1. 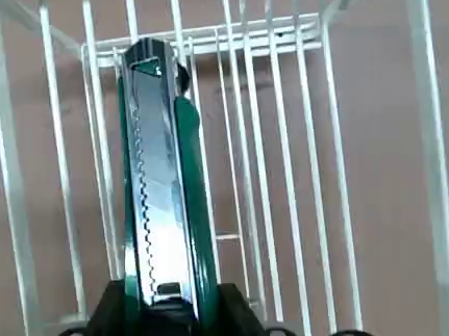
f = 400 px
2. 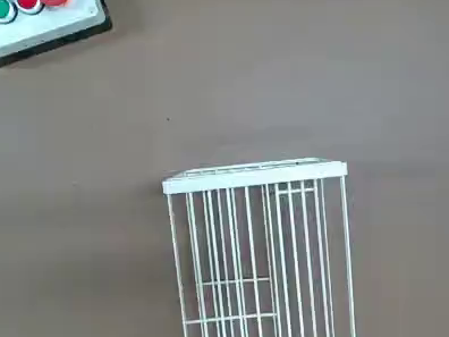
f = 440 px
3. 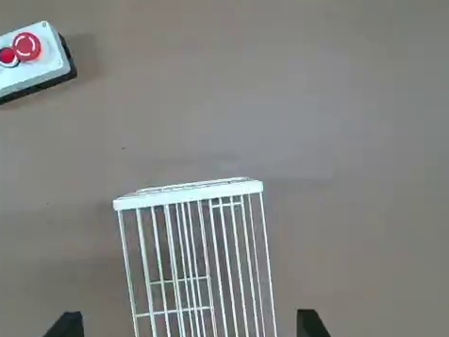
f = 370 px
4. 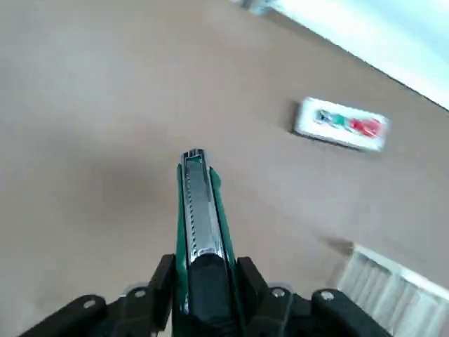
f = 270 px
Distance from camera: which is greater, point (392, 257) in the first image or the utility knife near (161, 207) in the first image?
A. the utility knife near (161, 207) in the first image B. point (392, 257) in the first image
B
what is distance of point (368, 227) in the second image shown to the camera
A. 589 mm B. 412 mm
A
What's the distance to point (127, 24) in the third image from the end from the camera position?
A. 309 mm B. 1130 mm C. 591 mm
C
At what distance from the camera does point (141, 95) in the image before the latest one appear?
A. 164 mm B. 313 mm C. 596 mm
C
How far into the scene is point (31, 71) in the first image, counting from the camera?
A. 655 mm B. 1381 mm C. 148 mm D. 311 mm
D
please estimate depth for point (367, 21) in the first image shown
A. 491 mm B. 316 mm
B
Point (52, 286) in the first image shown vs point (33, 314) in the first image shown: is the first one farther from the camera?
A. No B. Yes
B
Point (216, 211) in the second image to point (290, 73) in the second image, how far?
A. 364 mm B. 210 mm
B
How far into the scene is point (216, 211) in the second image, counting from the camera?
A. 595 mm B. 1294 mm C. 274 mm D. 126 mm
A
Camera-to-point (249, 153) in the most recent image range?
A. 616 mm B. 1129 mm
A
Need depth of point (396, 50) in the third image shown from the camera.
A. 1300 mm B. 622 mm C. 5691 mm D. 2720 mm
B
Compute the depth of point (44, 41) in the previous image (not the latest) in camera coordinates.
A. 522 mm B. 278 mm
A
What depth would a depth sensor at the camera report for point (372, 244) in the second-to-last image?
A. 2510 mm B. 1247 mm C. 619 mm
C
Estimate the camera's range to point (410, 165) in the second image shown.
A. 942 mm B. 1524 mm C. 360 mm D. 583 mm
D
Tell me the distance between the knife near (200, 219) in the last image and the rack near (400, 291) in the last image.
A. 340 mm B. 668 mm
B
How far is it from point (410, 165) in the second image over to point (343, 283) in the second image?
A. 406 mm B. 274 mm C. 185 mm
C
